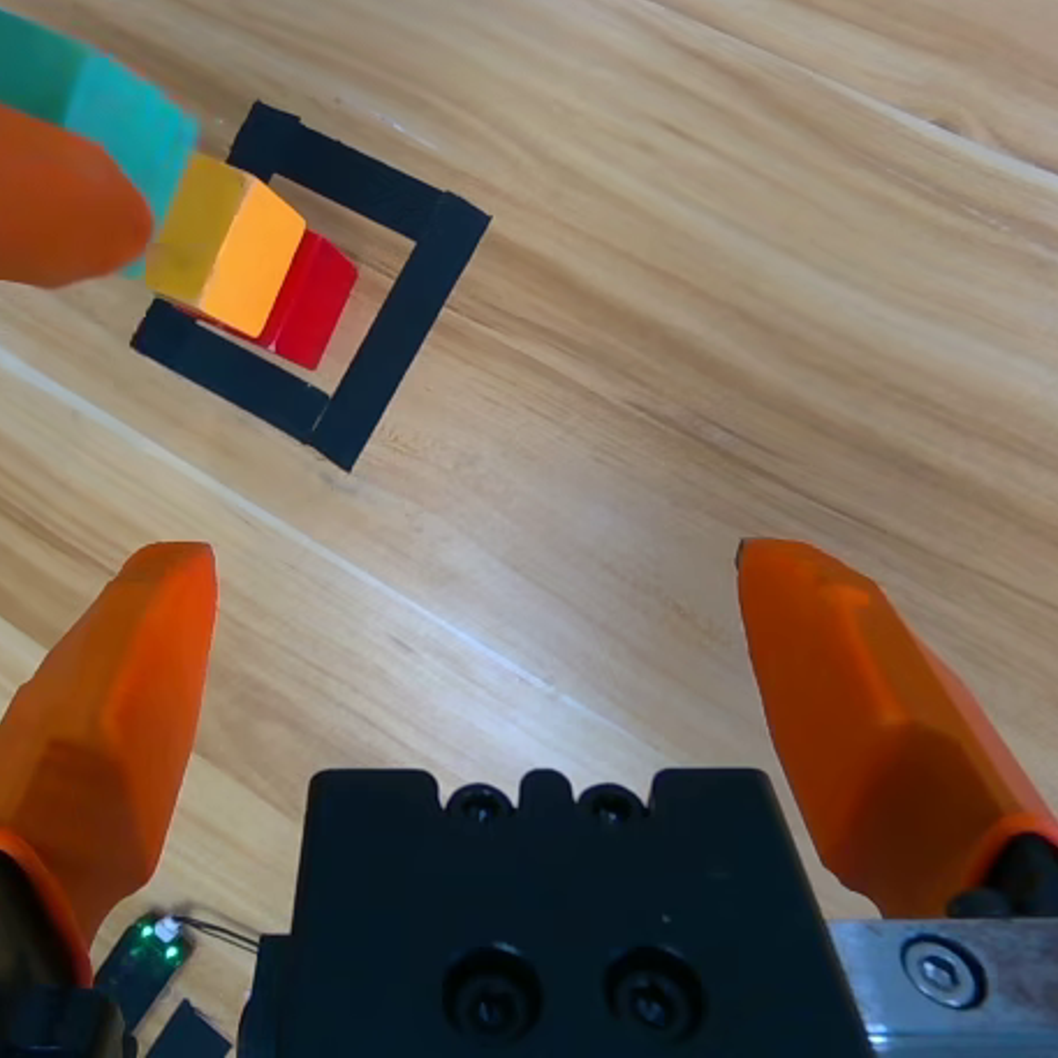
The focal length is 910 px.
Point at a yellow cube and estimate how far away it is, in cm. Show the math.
Pixel: (228, 241)
Edges: (198, 308), (256, 179)
Size in the image = √((256 - 198)² + (308 - 179)²) = 141 px
Actual size ≈ 3.9 cm
Distance from the camera = focal length · actual size / size in the image = 910 · 3.9 / 141 = 25.2 cm
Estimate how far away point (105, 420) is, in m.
0.347
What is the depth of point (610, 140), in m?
0.306
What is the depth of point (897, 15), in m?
0.287
